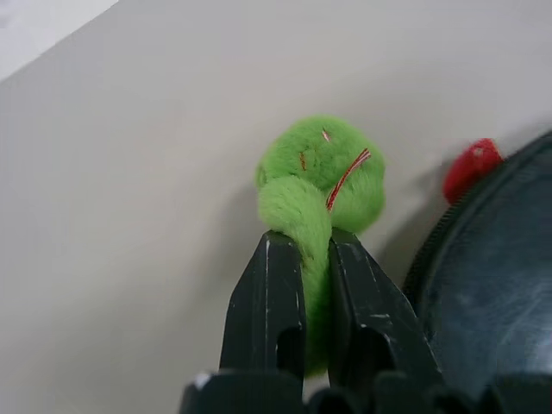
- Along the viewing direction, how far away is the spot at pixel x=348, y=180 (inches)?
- 4.0 inches
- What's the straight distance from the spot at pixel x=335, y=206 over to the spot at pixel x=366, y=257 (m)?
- 0.024 metres
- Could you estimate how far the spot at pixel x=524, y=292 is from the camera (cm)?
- 10.5 centimetres
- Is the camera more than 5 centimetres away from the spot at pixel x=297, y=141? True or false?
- true
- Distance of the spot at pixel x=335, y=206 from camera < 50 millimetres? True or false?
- false
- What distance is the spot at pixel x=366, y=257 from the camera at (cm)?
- 7.9 centimetres
